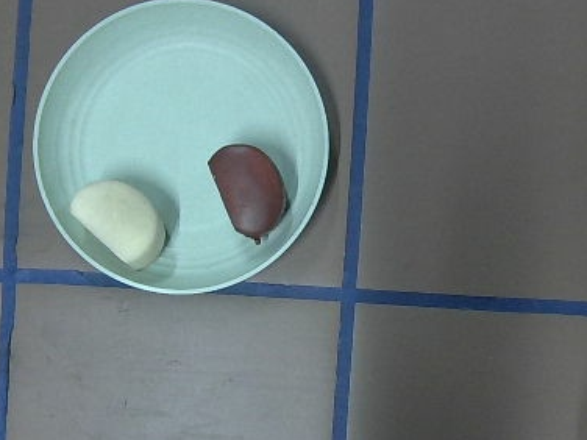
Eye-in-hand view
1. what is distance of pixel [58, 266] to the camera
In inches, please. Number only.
20.6
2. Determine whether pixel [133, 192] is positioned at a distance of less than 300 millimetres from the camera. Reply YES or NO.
NO
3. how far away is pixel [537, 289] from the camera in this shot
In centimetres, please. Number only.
49.6
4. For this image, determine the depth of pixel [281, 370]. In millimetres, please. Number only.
506
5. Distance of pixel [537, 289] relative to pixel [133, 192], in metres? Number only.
0.285
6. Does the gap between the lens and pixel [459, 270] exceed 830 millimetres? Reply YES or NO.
NO
